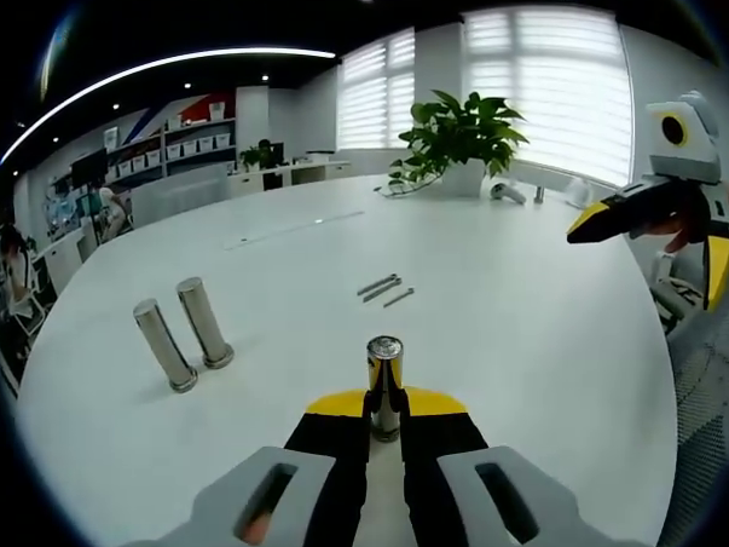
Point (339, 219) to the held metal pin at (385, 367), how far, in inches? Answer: about 16.8 in
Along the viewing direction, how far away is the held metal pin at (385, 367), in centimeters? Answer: about 9.2 cm
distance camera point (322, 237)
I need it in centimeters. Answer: about 39.6 cm
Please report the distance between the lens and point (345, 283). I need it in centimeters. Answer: about 26.4 cm
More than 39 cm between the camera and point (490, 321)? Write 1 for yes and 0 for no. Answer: 0
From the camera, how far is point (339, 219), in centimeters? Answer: about 49.0 cm
